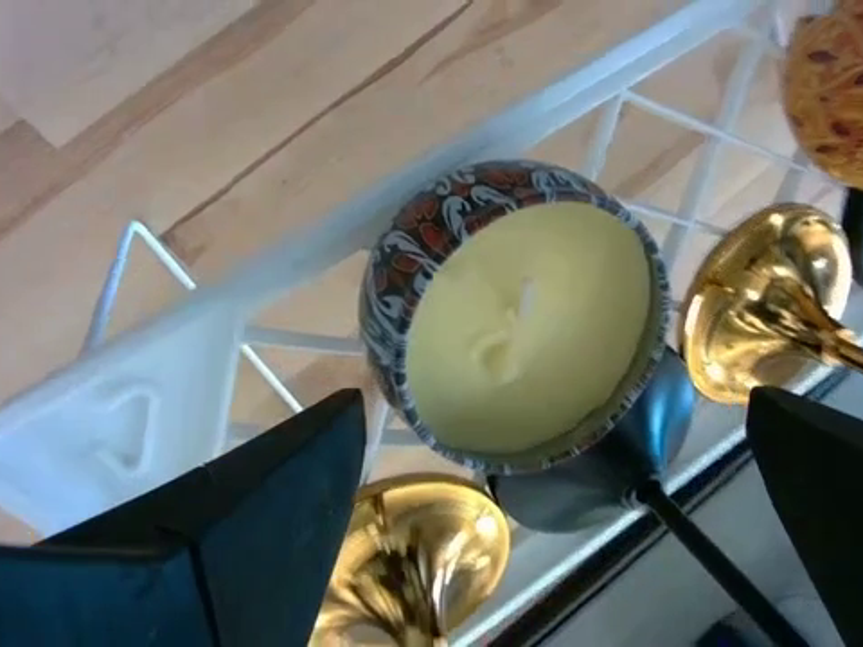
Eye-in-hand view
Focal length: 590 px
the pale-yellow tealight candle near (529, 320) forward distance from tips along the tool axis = 1.5 centimeters
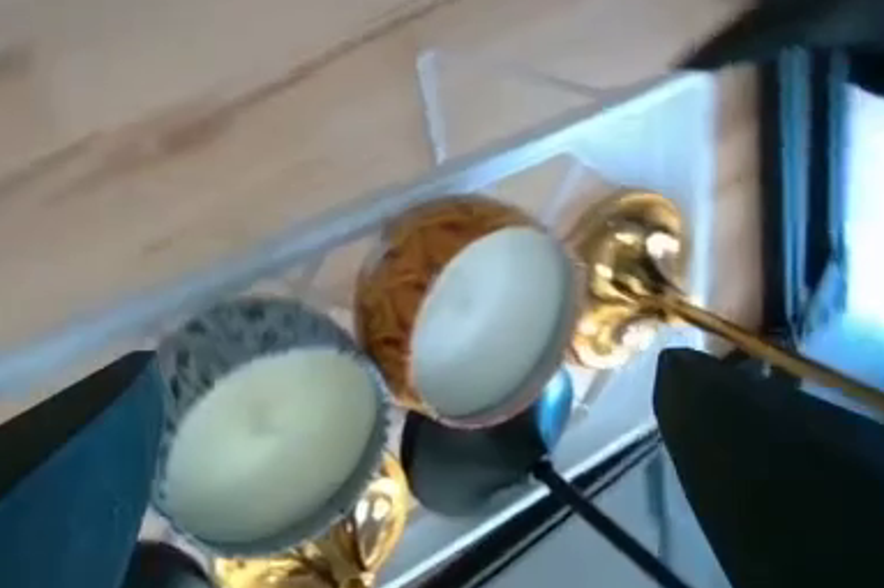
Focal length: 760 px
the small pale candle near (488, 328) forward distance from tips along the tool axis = 9.0 centimeters
